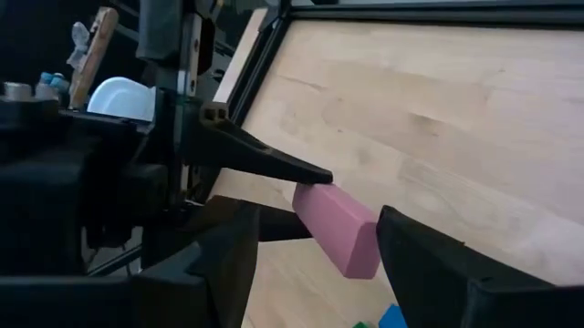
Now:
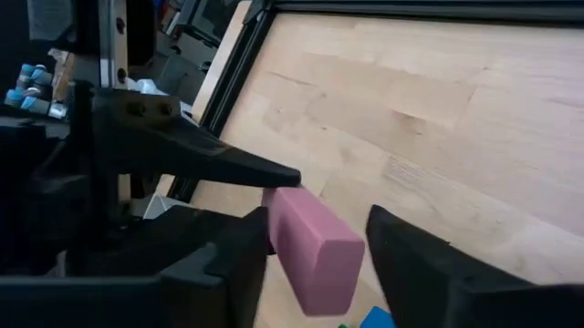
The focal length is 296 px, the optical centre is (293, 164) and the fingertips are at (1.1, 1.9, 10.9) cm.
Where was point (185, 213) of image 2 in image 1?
[227, 201]
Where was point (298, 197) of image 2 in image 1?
[333, 191]
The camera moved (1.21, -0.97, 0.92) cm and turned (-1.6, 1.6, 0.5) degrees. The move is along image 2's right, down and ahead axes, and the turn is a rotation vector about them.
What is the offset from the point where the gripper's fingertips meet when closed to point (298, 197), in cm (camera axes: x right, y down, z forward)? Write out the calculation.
In image 1: (333, 191)
Lens distortion: small
Without the rotation = (333, 191) rotated by (1.6, -1.6, -0.5) degrees = (325, 182)
Shift in x = 325 - 298 = 27 px
Pixels from centre = 325 - 293 = 32 px
Depth = (focal length · move right - pixels from centre · move ahead) / shift = (296 · 1.21 - 32 · 0.92) / 27 = (358.16 - 29.44) / 27 = 328.72 / 27 = 12.2 cm
Right of the camera = (x - centre x) · depth / focal length = (298 - 293) · 12.2 / 296 = 0.2 cm
Down from the camera = (y - centre y) · depth / focal length = (197 - 164) · 12.2 / 296 = 1.4 cm
From the fingertips = (right, down, depth) - fingertips = (0.2, 1.4, 12.2) - (1.1, 1.9, 10.9) = (-0.9, -0.5, 1.3) cm
Between the fingers? maybe
